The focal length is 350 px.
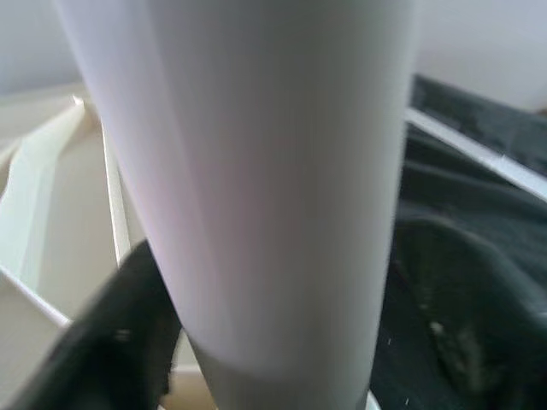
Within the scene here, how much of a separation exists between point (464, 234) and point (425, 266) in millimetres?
11

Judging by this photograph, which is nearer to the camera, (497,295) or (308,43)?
(308,43)

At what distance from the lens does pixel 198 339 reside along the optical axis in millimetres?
64

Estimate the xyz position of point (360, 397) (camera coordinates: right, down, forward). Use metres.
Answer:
(0.018, 0.041, 0.072)

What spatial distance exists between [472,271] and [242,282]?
45 millimetres

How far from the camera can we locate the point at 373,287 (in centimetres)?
6.2

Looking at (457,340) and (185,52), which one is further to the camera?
(457,340)

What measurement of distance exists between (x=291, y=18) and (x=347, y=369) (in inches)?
2.32

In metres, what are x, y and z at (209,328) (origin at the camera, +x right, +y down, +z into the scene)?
(-0.011, 0.023, 0.061)

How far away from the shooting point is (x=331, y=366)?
0.06 m

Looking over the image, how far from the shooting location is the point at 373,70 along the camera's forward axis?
4.4cm

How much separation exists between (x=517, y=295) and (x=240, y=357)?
5.0 centimetres

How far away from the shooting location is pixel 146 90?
0.152 feet

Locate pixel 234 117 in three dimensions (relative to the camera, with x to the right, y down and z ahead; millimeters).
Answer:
(-5, -11, 46)

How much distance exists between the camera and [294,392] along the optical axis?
0.06 m

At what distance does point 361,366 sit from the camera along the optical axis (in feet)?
0.22

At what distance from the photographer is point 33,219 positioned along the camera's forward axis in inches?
10.58

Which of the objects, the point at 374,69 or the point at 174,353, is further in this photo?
the point at 174,353

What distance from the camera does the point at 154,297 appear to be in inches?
2.52

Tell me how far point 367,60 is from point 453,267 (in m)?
0.05
